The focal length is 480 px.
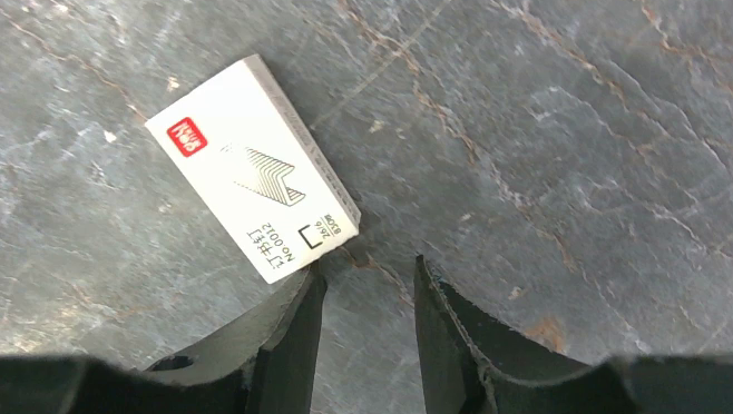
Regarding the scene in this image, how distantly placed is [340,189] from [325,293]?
3.9 centimetres

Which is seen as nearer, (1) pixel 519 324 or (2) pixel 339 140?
(2) pixel 339 140

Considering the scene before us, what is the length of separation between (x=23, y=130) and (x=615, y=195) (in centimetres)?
17.5

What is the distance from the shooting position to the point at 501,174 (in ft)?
0.48

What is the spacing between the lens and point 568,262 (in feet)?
0.51

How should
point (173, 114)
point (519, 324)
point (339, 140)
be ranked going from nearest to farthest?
point (173, 114) → point (339, 140) → point (519, 324)

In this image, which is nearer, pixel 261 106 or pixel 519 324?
pixel 261 106

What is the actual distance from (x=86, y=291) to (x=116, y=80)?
0.221 feet

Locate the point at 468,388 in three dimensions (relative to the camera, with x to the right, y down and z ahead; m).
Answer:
(0.014, 0.025, 0.066)

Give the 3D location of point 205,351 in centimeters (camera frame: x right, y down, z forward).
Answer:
(-2.7, 2.4, 7.9)

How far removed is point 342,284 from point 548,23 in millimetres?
97

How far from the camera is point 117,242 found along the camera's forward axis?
14.7cm

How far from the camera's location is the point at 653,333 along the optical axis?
0.17 metres

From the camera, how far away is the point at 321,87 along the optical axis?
0.14 metres

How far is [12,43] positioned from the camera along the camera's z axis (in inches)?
5.04

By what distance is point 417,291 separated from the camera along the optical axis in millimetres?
137

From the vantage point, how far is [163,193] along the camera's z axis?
0.468 feet

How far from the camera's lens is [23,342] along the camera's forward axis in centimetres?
15.7

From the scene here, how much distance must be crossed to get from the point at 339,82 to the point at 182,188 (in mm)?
56

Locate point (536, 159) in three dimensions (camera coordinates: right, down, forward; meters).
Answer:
(0.051, -0.014, 0.144)

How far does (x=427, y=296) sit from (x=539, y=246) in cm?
5.7

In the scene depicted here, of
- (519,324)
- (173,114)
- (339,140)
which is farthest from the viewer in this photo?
(519,324)

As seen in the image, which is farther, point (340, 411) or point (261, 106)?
point (340, 411)
